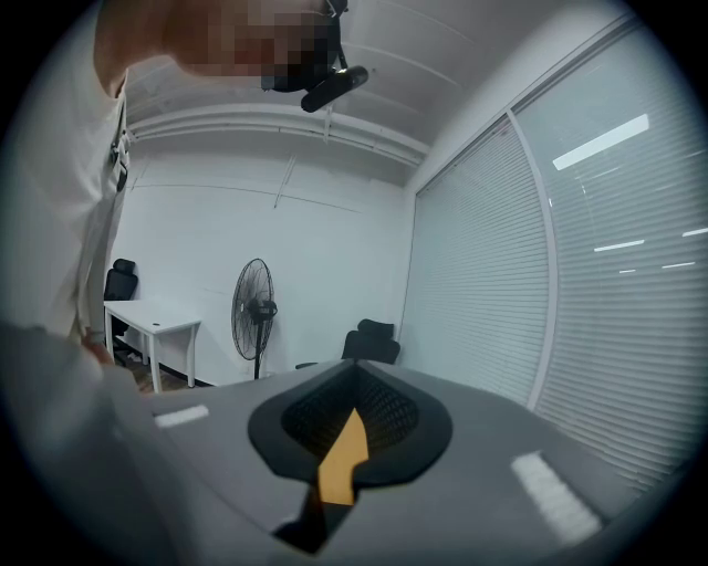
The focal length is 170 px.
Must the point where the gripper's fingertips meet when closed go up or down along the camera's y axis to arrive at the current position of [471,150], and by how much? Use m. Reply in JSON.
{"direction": "up", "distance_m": 0.942}

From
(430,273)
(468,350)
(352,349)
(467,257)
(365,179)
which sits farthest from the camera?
(365,179)

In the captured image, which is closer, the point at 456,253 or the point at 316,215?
the point at 456,253

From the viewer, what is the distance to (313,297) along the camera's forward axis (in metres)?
1.56

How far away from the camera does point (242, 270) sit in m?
1.40

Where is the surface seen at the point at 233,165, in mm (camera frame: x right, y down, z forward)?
(-1386, -1335, 1446)

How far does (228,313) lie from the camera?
1.39 meters

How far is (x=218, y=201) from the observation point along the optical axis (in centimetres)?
140.3

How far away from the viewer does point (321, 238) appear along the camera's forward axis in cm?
161.7

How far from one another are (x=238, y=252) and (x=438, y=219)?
183.5 centimetres

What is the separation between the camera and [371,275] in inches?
66.69

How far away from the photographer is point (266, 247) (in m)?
1.50

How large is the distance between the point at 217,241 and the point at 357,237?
1457 millimetres

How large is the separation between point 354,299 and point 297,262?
66.4 cm

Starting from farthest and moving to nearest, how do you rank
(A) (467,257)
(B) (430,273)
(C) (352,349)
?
(C) (352,349) → (B) (430,273) → (A) (467,257)

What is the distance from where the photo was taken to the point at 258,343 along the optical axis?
118.3 cm

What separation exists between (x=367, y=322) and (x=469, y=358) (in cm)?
99.4

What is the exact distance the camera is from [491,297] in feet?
2.17

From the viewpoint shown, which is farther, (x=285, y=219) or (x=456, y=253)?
(x=285, y=219)

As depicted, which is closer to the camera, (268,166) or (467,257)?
(467,257)

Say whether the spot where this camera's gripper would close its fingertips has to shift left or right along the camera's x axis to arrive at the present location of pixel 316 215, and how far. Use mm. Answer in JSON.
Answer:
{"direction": "left", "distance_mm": 376}

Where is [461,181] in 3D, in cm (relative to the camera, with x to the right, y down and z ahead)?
(74.8, -69.2, 94.6)

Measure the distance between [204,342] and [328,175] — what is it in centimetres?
221.9

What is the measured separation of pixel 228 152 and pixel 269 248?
1.43m

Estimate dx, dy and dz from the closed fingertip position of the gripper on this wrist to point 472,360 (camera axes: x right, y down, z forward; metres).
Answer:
(0.592, 0.343, 0.573)

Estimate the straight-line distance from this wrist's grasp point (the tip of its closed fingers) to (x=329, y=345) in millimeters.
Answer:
1578

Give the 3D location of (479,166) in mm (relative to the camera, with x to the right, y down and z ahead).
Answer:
(781, -718, 776)
